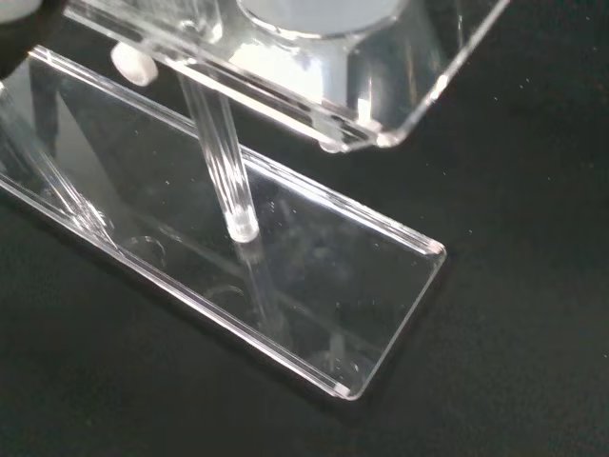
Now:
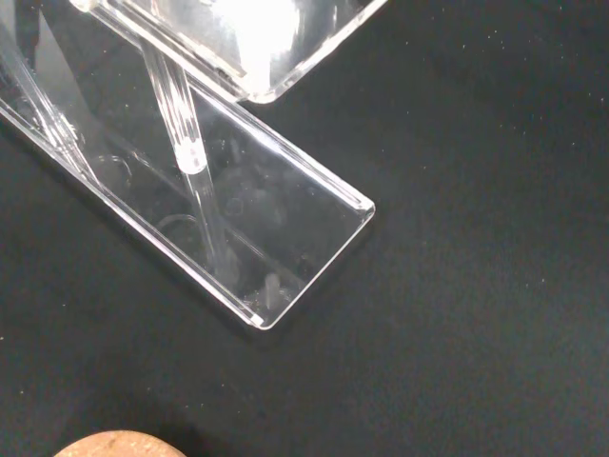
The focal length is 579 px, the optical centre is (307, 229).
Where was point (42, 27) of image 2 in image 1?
[61, 117]
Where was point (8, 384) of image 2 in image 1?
out of view
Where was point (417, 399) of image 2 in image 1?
out of view
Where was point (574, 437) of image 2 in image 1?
out of view
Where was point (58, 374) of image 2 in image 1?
out of view
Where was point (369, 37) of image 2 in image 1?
hidden
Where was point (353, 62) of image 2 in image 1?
hidden
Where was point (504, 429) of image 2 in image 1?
out of view
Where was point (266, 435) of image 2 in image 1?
out of view
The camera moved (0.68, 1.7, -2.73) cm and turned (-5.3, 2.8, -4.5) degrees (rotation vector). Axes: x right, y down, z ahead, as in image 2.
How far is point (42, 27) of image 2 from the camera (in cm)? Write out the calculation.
Same point in image 1: (61, 117)
Lens distortion: small
Without the rotation = (61, 117) rotated by (5.3, -2.8, 4.5) degrees = (33, 36)
Disparity in x = 33 - 42 = -9 px, too small to triangulate
Depth by eye: about 38.2 cm
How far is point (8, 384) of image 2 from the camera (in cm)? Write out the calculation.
Same point in image 1: out of view, so can't triangulate
Depth by eye: about 28.2 cm
